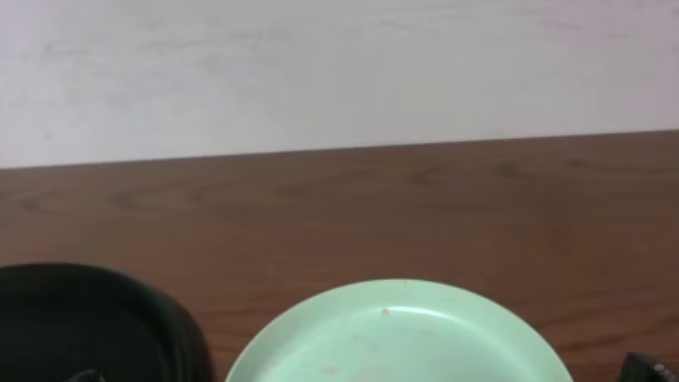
Which is farther away in this picture, pixel column 417, row 79 or pixel column 345, row 260?
A: pixel column 417, row 79 B: pixel column 345, row 260
-> A
Which is farther away in this picture, pixel column 505, row 106 or pixel column 47, row 365?
A: pixel column 47, row 365 B: pixel column 505, row 106
-> B
Which is farther away in this picture, pixel column 351, row 246 or pixel column 671, row 71?
A: pixel column 351, row 246 B: pixel column 671, row 71
-> B
